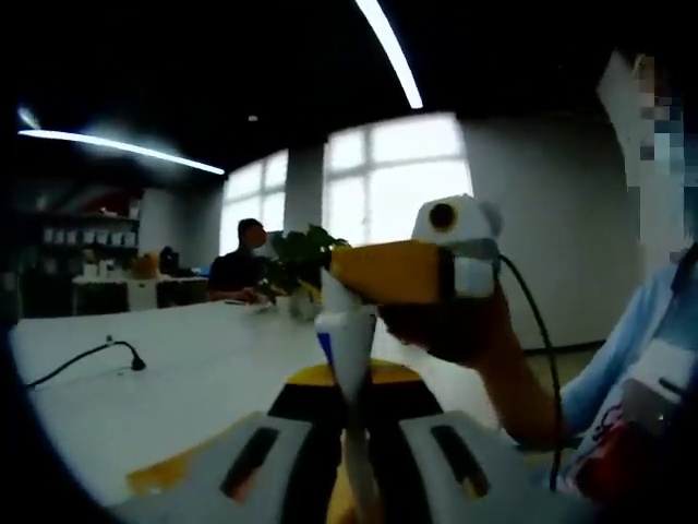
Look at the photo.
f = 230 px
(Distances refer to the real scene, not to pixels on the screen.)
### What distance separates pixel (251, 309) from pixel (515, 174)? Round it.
The distance is about 2.6 metres.

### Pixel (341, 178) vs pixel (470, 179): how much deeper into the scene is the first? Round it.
I'd say 0.7 metres.

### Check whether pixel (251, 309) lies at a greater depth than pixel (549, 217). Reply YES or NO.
NO.

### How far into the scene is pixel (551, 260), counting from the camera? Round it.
Estimated at 1.7 metres.

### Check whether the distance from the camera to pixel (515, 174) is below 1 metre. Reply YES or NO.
NO.

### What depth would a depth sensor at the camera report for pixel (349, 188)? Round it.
Approximately 2.7 metres.

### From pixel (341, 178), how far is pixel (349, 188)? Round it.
That's roughly 0.2 metres.

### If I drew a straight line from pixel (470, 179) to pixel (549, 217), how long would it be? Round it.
roughly 1.0 metres

